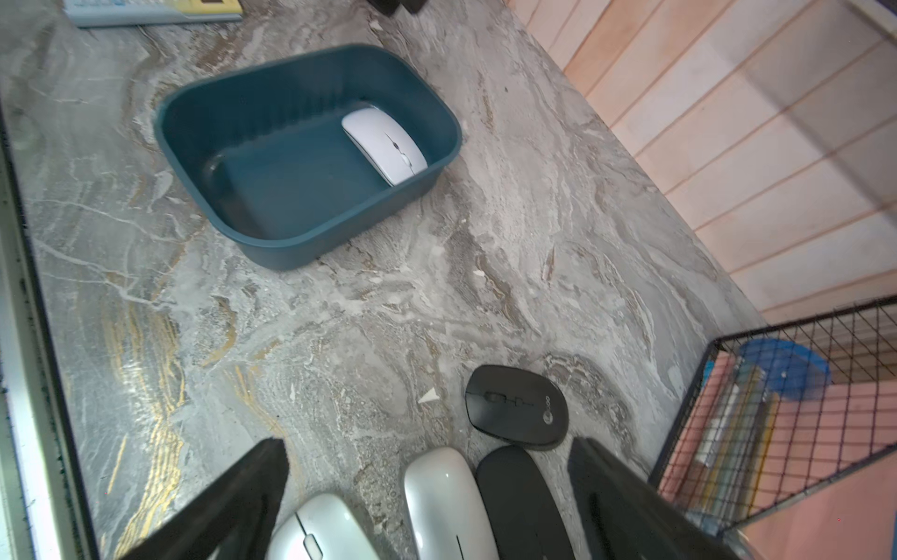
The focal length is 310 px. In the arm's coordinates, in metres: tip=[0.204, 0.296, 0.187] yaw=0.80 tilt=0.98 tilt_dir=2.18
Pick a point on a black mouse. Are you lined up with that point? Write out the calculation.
Black mouse: pixel (515, 401)
Going straight down, the gripper lands at: (370, 455)
Offset right in the picture ≈ 0.114 m
Offset up in the picture ≈ 0.038 m
Picture right, in the arm's axes = (cos(yaw), sin(yaw)) = (cos(0.80), sin(0.80)) = (0.697, 0.717)
Picture up, in the arm's axes = (-sin(yaw), cos(yaw)) = (-0.717, 0.697)
Move = offset right × picture right + offset up × picture up = 0.114 × (0.697, 0.717) + 0.038 × (-0.717, 0.697) = (0.052, 0.108) m
Goal = tip + move = (0.204, 0.296) + (0.052, 0.108) = (0.256, 0.404) m
Distance to move = √(0.052² + 0.108²) = 0.120 m
Lined up (within 0.02 m)? 0.120 ≥ 0.02, so no
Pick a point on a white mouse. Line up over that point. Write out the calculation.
White mouse: pixel (450, 521)
Going straight down, the gripper lands at: (370, 455)
Offset right in the picture ≈ 0.057 m
Offset up in the picture ≈ -0.039 m
Picture right, in the arm's axes = (cos(yaw), sin(yaw)) = (cos(0.80), sin(0.80)) = (0.697, 0.717)
Picture up, in the arm's axes = (-sin(yaw), cos(yaw)) = (-0.717, 0.697)
Move = offset right × picture right + offset up × picture up = 0.057 × (0.697, 0.717) + (-0.039) × (-0.717, 0.697) = (0.068, 0.014) m
Goal = tip + move = (0.204, 0.296) + (0.068, 0.014) = (0.272, 0.310) m
Distance to move = √(0.068² + 0.014²) = 0.069 m
Already lined up (within 0.02 m)? 0.069 ≥ 0.02, so no
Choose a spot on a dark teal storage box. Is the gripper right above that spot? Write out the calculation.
Dark teal storage box: pixel (272, 170)
Going straight down, the gripper lands at: (370, 455)
Offset right in the picture ≈ -0.122 m
Offset up in the picture ≈ 0.236 m
Picture right, in the arm's axes = (cos(yaw), sin(yaw)) = (cos(0.80), sin(0.80)) = (0.697, 0.717)
Picture up, in the arm's axes = (-sin(yaw), cos(yaw)) = (-0.717, 0.697)
Move = offset right × picture right + offset up × picture up = -0.122 × (0.697, 0.717) + 0.236 × (-0.717, 0.697) = (-0.254, 0.077) m
Goal = tip + move = (0.204, 0.296) + (-0.254, 0.077) = (-0.050, 0.373) m
Distance to move = √((-0.254)² + 0.077²) = 0.265 m
Lined up (within 0.02 m)? 0.265 ≥ 0.02, so no
